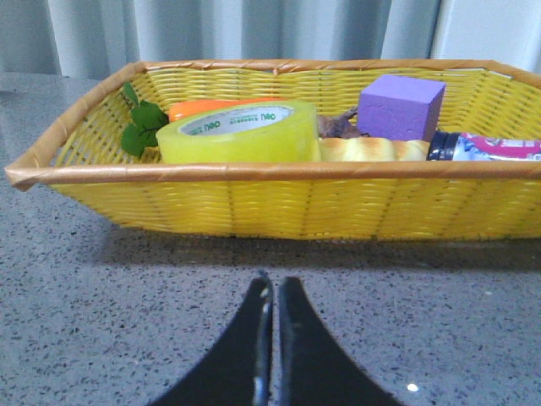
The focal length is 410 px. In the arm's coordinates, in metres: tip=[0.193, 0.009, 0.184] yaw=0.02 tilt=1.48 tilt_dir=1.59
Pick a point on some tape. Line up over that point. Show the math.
Tape: pixel (265, 131)
Going straight down, the gripper lands: below the image
Offset right in the image ≈ -0.003 m
Offset up in the image ≈ 0.150 m
Image right, in the arm's axes = (cos(yaw), sin(yaw)) = (cos(0.02), sin(0.02)) = (1.000, 0.020)
Image up, in the arm's axes = (-sin(yaw), cos(yaw)) = (-0.020, 1.000)
Move = offset right × image right + offset up × image up = -0.003 × (1.000, 0.020) + 0.150 × (-0.020, 1.000) = (-0.006, 0.150) m
Target = tip + move = (0.193, 0.009) + (-0.006, 0.150) = (0.187, 0.159) m
Length of the move = √((-0.006)² + 0.150²) = 0.150 m
Lined up to begin with (within 0.02 m)? 0.150 ≥ 0.02, so no
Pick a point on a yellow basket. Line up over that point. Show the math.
Yellow basket: pixel (356, 200)
Going straight down, the gripper lands: below the image
Offset right in the image ≈ 0.047 m
Offset up in the image ≈ 0.114 m
Image right, in the arm's axes = (cos(yaw), sin(yaw)) = (cos(0.02), sin(0.02)) = (1.000, 0.020)
Image up, in the arm's axes = (-sin(yaw), cos(yaw)) = (-0.020, 1.000)
Move = offset right × image right + offset up × image up = 0.047 × (1.000, 0.020) + 0.114 × (-0.020, 1.000) = (0.045, 0.115) m
Target = tip + move = (0.193, 0.009) + (0.045, 0.115) = (0.238, 0.124) m
Length of the move = √(0.045² + 0.115²) = 0.123 m
Lined up to begin with (within 0.02 m)? 0.123 ≥ 0.02, so no
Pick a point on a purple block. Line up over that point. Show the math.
Purple block: pixel (399, 106)
Going straight down, the gripper lands: below the image
Offset right in the image ≈ 0.111 m
Offset up in the image ≈ 0.261 m
Image right, in the arm's axes = (cos(yaw), sin(yaw)) = (cos(0.02), sin(0.02)) = (1.000, 0.020)
Image up, in the arm's axes = (-sin(yaw), cos(yaw)) = (-0.020, 1.000)
Move = offset right × image right + offset up × image up = 0.111 × (1.000, 0.020) + 0.261 × (-0.020, 1.000) = (0.106, 0.263) m
Target = tip + move = (0.193, 0.009) + (0.106, 0.263) = (0.299, 0.272) m
Length of the move = √(0.106² + 0.263²) = 0.284 m
Lined up to begin with (within 0.02 m)? 0.284 ≥ 0.02, so no
